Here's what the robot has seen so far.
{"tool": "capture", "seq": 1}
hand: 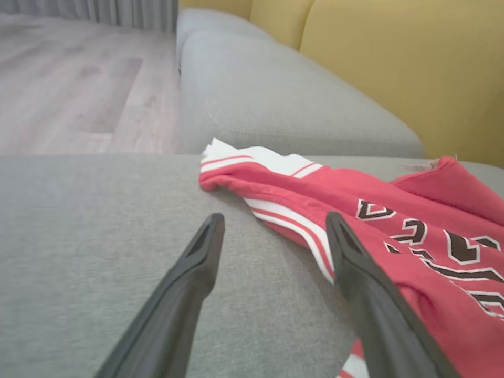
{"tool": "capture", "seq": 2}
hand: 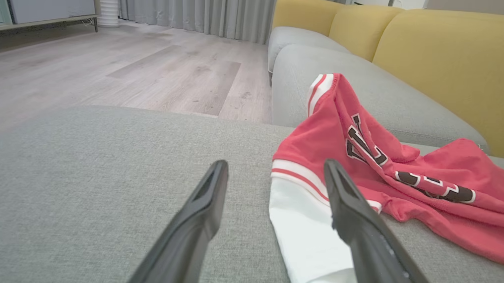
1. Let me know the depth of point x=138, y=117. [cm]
37.1 centimetres
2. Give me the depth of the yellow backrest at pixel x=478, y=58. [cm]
71.8 centimetres
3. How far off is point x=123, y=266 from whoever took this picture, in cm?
16.3 centimetres
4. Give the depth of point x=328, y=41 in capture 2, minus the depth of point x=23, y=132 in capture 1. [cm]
91.2 centimetres
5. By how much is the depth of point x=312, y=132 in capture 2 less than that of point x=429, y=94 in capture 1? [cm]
41.9 centimetres
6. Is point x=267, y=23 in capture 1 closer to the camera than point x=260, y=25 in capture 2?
yes
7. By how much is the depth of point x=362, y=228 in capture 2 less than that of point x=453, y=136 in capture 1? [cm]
52.1 centimetres
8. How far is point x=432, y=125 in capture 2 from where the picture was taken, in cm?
58.2 centimetres
